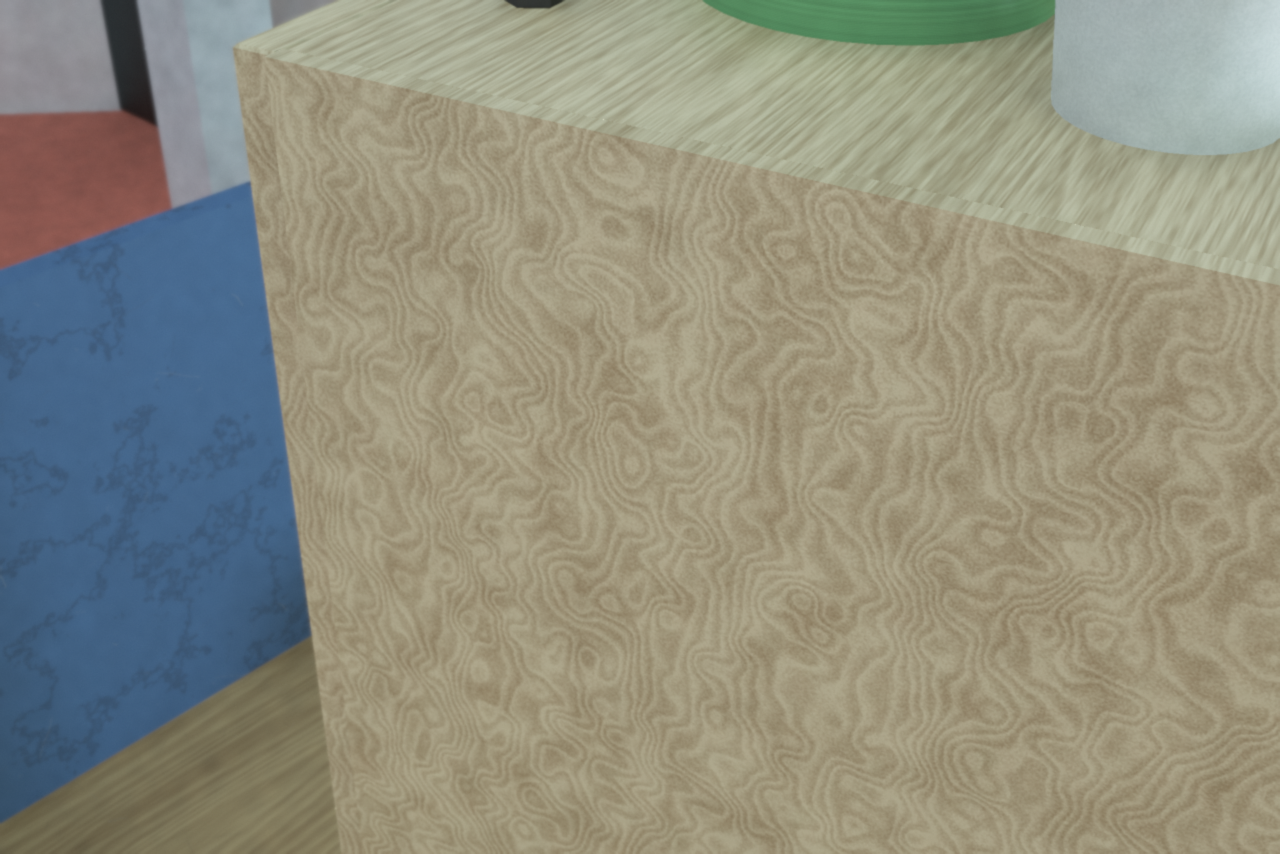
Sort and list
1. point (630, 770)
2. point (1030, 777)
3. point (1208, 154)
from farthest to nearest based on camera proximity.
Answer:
1. point (630, 770)
2. point (1030, 777)
3. point (1208, 154)

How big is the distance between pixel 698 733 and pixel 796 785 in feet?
0.100

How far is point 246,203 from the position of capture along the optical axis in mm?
948

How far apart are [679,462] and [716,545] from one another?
25 millimetres

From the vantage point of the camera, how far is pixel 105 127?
3629mm

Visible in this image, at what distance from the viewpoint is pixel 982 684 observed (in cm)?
36.0

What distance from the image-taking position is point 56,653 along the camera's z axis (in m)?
0.972

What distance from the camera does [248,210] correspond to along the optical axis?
37.47 inches

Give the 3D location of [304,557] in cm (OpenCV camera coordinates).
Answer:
(-10.6, 4.1, 47.3)

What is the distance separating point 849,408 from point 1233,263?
8.9 cm

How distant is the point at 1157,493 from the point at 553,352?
0.485 feet

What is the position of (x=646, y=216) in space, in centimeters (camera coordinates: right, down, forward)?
(0.1, -4.8, 34.1)

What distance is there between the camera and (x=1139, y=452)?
0.310 meters

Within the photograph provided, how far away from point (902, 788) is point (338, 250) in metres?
0.204

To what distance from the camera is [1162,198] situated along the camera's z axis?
1.026 ft

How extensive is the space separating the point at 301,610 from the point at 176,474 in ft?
0.609

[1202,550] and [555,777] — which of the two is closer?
[1202,550]

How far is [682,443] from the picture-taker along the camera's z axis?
0.369 metres

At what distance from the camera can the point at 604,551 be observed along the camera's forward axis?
400 mm

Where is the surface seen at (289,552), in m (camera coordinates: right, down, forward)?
(-0.258, 0.092, 1.099)

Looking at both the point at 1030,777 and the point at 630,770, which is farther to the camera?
the point at 630,770

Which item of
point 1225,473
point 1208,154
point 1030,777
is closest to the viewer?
point 1225,473
